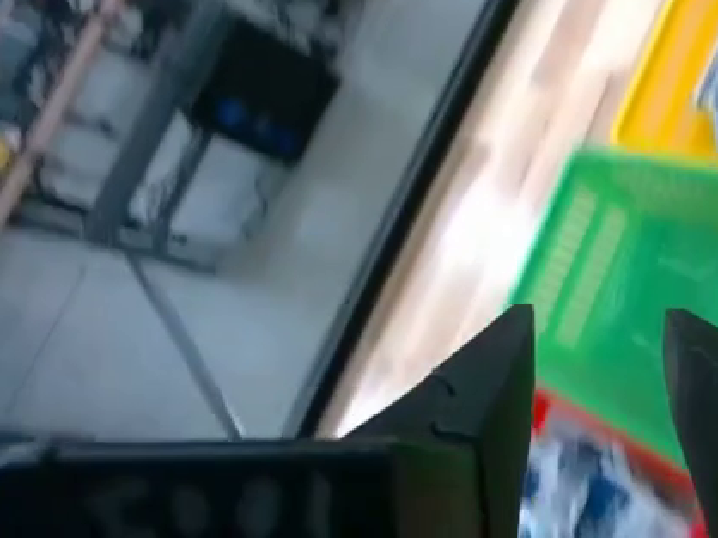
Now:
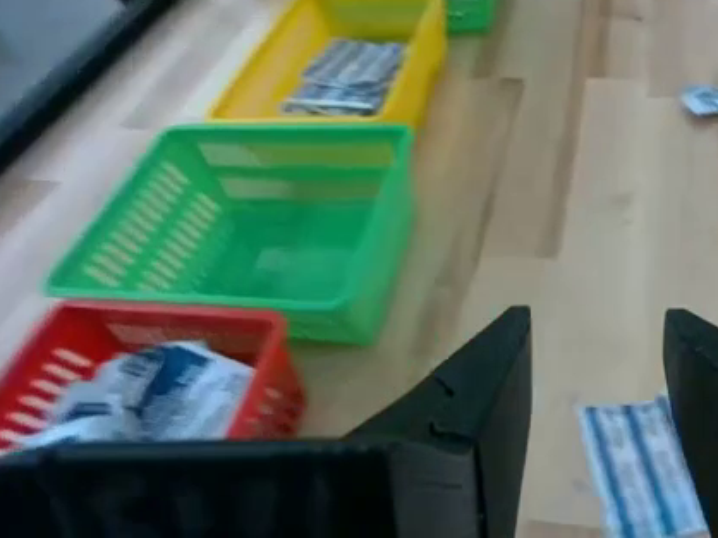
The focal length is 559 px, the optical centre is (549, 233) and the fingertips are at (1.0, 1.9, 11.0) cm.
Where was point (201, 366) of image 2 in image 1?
[624, 507]
